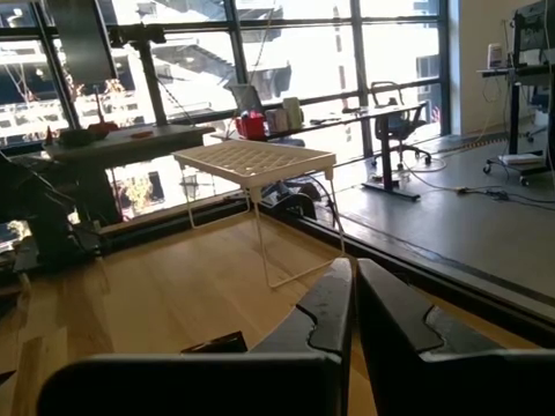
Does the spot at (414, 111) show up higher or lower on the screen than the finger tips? The spot at (414, 111) is higher in the picture.
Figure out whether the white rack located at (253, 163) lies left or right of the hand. Going by the photo, left.
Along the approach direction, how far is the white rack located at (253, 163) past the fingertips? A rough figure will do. Roughly 43 cm ahead of the tips.
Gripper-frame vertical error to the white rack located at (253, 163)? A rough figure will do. It's 7 cm down.
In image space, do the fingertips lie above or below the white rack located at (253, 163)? In the image, the fingertips are below the white rack located at (253, 163).
